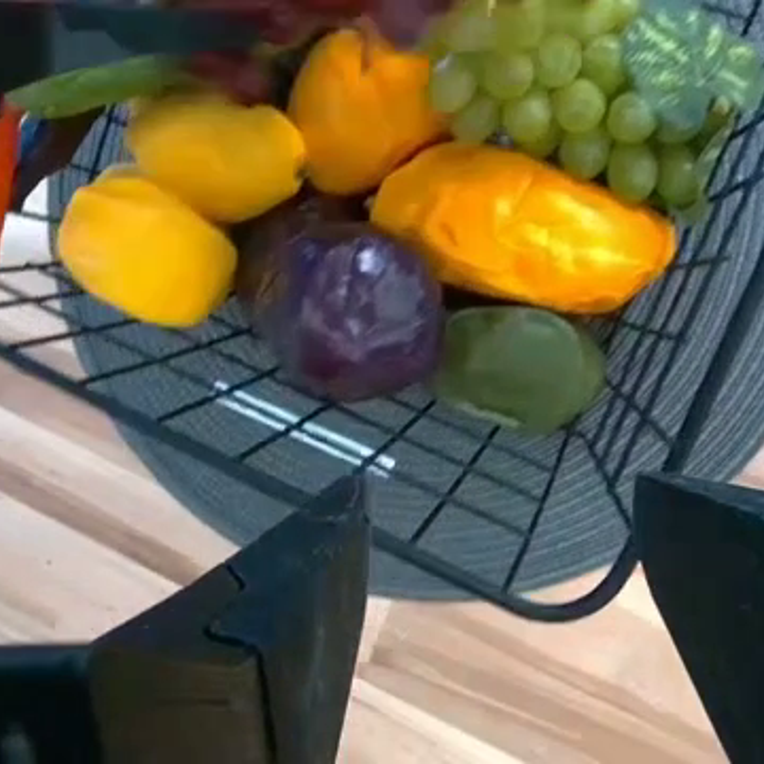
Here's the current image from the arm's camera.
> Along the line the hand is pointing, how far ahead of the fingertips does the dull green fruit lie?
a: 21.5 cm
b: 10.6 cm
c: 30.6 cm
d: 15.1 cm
d
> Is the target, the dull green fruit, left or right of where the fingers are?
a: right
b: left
a
